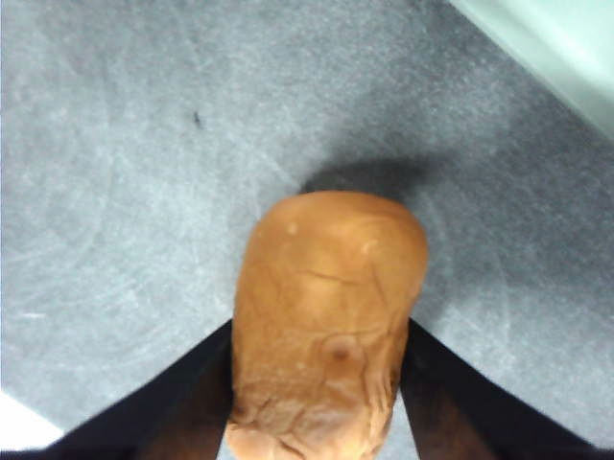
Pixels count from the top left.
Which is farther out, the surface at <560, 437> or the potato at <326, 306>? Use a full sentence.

Between the surface at <560, 437> and the potato at <326, 306>, the one lying at greater depth is the potato at <326, 306>.

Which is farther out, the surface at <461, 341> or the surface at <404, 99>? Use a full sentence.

Between the surface at <461, 341> and the surface at <404, 99>, the one lying at greater depth is the surface at <461, 341>.

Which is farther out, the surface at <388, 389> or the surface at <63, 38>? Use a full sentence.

Between the surface at <388, 389> and the surface at <63, 38>, the one lying at greater depth is the surface at <63, 38>.

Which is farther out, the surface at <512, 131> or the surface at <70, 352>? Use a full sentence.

Between the surface at <512, 131> and the surface at <70, 352>, the one lying at greater depth is the surface at <70, 352>.

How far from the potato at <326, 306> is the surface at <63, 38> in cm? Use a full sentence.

The 3D distance between the surface at <63, 38> and the potato at <326, 306> comes to 11.4 centimeters.

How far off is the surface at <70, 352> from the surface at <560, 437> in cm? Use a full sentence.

The vector from the surface at <560, 437> to the surface at <70, 352> has a length of 16.7 centimeters.

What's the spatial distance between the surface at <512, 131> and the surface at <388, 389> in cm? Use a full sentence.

A string stretched from the surface at <512, 131> to the surface at <388, 389> would measure 8.0 centimeters.

